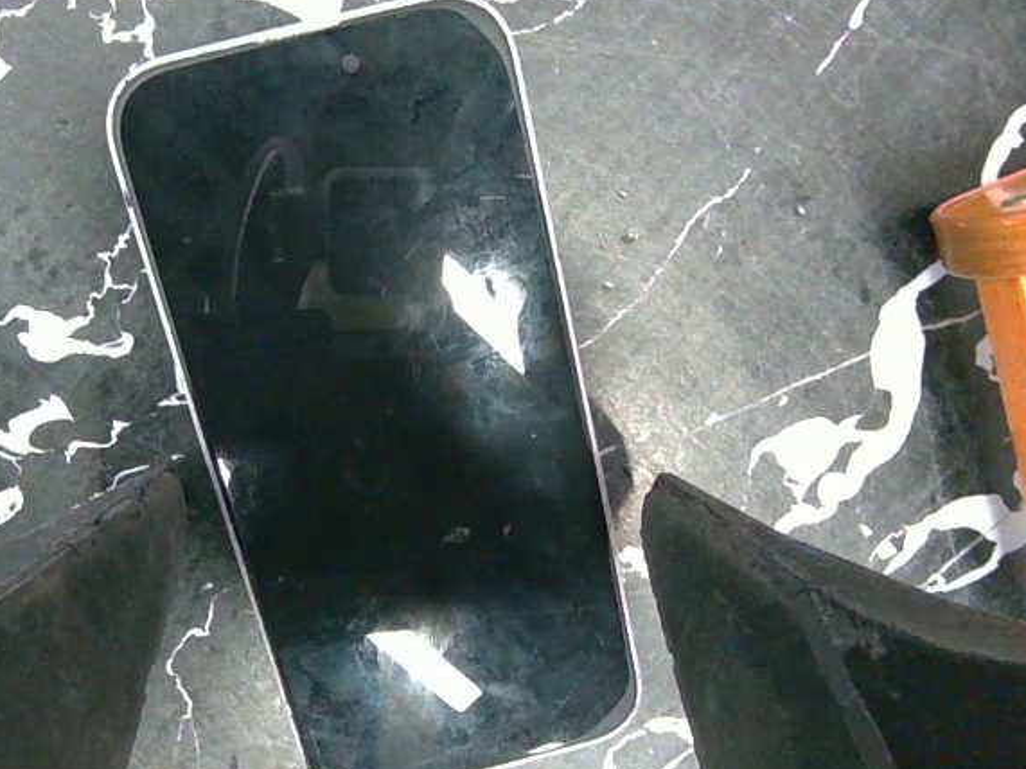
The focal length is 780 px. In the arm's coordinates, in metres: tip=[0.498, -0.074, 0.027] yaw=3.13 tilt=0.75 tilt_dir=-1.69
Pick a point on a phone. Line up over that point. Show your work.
Phone: at (327, 157)
Spot straight below the gripper: (410, 491)
Offset right in the image ~ -0.016 m
Offset up in the image ~ 0.062 m
Image right, in the arm's axes = (cos(yaw), sin(yaw)) = (cos(3.13), sin(3.13)) = (-1.000, 0.012)
Image up, in the arm's axes = (-sin(yaw), cos(yaw)) = (-0.012, -1.000)
Move = offset right * image right + offset up * image up = -0.016 * (-1.000, 0.012) + 0.062 * (-0.012, -1.000) = (0.015, -0.062) m
Goal = tip + move = (0.498, -0.074) + (0.015, -0.062) = (0.513, -0.136) m
Distance to move = sqrt(0.015**2 + (-0.062)**2) = 0.064 m
Already lined up (within 0.02 m)? 0.064 >= 0.02, so no
